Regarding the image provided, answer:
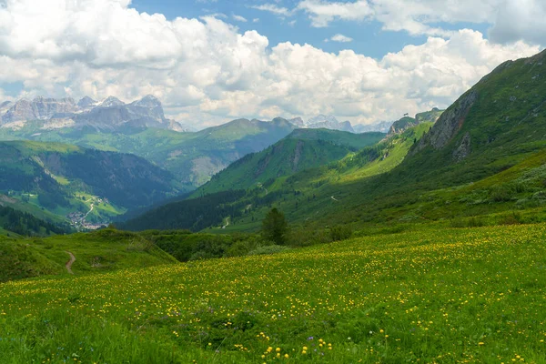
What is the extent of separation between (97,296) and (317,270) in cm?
1578

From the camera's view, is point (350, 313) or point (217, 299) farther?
point (217, 299)

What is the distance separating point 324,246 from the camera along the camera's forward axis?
5659cm

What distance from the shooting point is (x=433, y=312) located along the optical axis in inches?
579

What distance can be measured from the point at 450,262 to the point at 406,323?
15.0 m

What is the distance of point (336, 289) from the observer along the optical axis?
21031 mm

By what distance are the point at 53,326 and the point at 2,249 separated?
7036cm

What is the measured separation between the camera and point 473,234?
132 ft

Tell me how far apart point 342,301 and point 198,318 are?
7339mm

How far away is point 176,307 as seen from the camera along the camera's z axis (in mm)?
17406

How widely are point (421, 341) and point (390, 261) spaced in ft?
58.6

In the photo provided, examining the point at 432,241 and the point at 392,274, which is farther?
the point at 432,241

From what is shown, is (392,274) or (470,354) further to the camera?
(392,274)

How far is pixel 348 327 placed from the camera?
1297 cm

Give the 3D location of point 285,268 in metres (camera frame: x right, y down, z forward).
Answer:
(1.08, 7.64, 31.30)

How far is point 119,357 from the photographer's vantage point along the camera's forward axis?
26.4 ft

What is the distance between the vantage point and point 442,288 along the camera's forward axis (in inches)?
747

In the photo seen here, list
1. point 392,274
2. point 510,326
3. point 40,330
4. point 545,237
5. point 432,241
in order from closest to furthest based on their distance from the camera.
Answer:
point 40,330
point 510,326
point 392,274
point 545,237
point 432,241

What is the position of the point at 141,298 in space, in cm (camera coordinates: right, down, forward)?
(-764, 679, 2067)

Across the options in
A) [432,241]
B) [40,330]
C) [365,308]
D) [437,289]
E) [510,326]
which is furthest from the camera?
[432,241]

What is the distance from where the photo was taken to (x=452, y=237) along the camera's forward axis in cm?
4072

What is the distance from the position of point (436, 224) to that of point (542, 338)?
5851 centimetres

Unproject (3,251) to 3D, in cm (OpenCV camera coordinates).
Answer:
(-4908, 1266, 6475)
